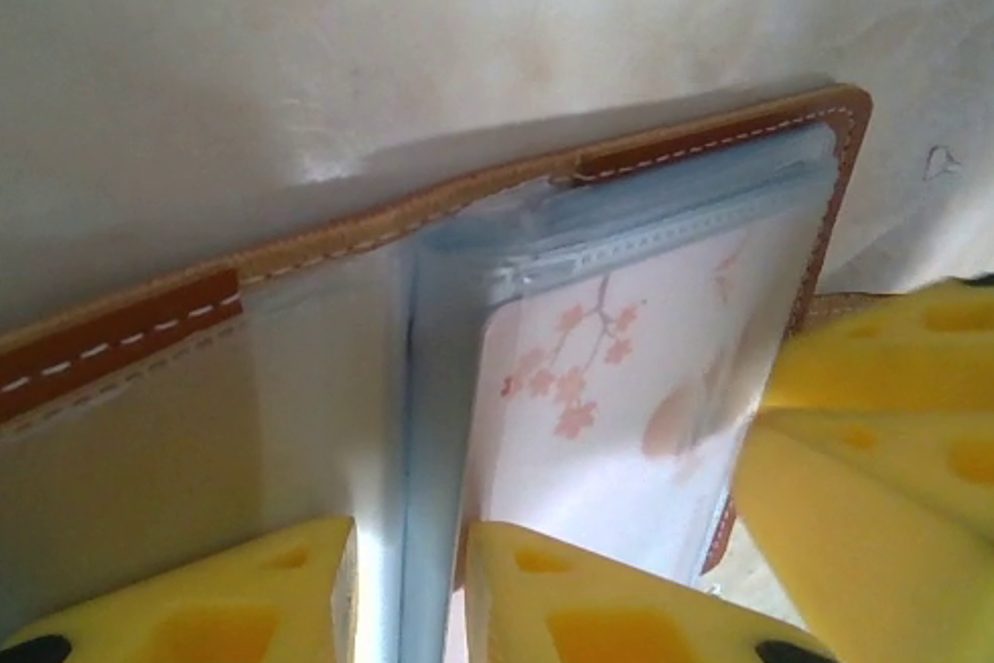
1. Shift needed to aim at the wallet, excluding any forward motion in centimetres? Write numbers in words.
Right by one centimetre, up by three centimetres
